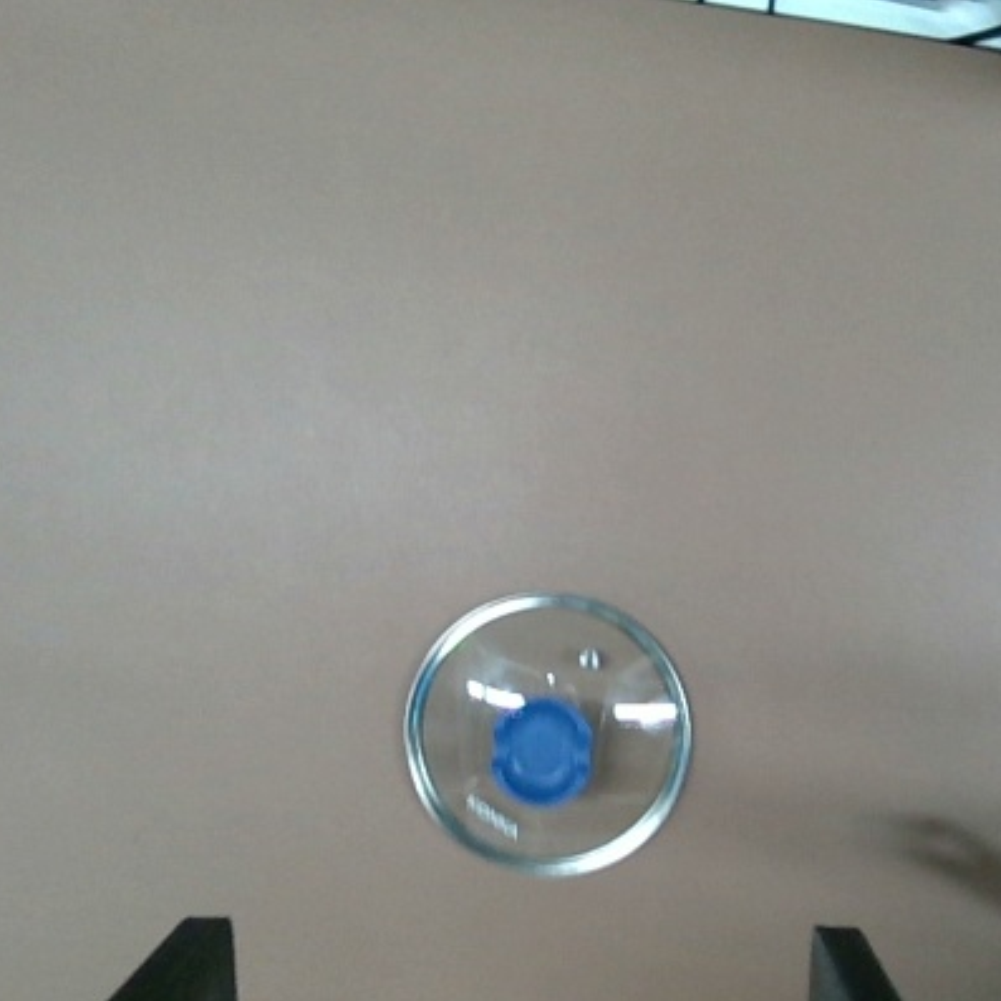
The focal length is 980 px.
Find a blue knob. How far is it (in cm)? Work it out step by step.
Pixel: (540, 740)
Endpoints: (542, 699), (542, 805)
Size in pixels = 805 − 699 = 106 px
Physical size ≈ 5.9 cm
Depth = focal length × physical size ÷ size in pixels = 980 × 5.9 ÷ 106 = 54.5 cm
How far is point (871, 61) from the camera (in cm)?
57.7
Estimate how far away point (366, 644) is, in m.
0.60
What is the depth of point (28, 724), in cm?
60.8
